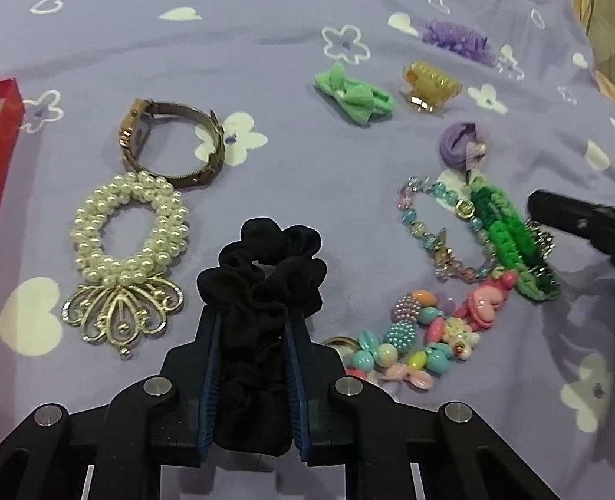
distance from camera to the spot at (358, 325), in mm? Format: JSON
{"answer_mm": 157}
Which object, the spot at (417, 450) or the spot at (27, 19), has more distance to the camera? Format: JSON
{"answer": "spot at (27, 19)"}
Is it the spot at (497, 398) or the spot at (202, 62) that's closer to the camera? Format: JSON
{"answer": "spot at (497, 398)"}
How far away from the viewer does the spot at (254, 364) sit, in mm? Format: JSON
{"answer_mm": 112}
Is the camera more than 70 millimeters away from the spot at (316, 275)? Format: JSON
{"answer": true}
